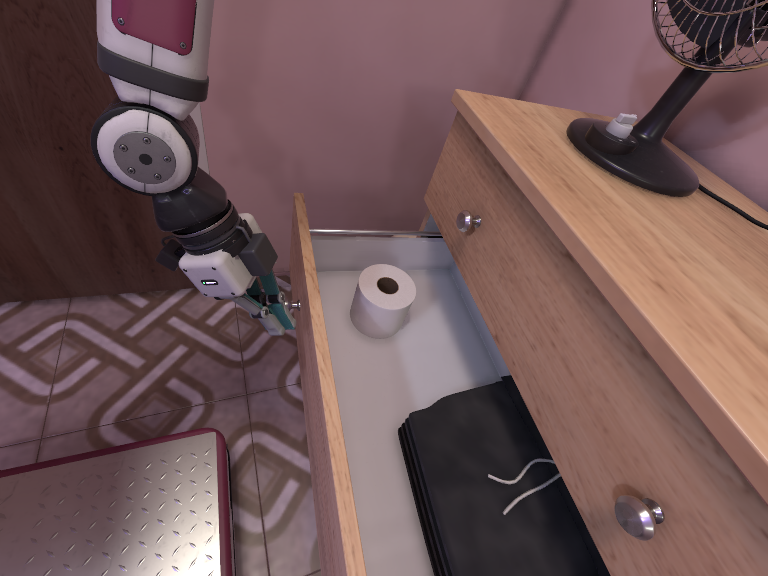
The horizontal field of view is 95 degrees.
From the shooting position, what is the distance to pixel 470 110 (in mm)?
549

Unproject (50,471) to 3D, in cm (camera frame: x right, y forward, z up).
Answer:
(-65.9, 69.7, -36.2)

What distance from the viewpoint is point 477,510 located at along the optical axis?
1.526ft

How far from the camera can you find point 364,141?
1.053 meters

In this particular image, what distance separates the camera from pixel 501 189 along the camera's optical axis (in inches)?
19.82

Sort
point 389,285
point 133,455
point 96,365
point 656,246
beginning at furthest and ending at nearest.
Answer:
point 96,365 → point 133,455 → point 389,285 → point 656,246

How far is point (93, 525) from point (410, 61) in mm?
1230

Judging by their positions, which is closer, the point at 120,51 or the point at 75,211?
the point at 120,51

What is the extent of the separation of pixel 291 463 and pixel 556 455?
824mm

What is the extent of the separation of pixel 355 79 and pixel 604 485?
0.970 meters

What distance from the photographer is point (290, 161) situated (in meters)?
1.029

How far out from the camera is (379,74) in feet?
3.017

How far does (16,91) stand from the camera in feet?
2.420

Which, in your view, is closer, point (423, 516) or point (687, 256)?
point (687, 256)

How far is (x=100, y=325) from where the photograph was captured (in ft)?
3.773

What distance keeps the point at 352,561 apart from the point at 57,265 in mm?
1262

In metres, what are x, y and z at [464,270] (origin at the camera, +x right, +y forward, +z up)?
(0.137, 0.600, 0.030)

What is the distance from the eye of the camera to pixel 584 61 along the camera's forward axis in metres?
0.880

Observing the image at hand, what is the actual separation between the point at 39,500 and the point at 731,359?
42.05 inches

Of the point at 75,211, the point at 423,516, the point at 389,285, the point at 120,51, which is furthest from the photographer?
the point at 75,211

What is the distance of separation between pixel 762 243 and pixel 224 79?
1038mm

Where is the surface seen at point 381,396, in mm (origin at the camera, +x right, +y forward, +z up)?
(-4, 618, -190)

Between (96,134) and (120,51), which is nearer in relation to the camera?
(120,51)
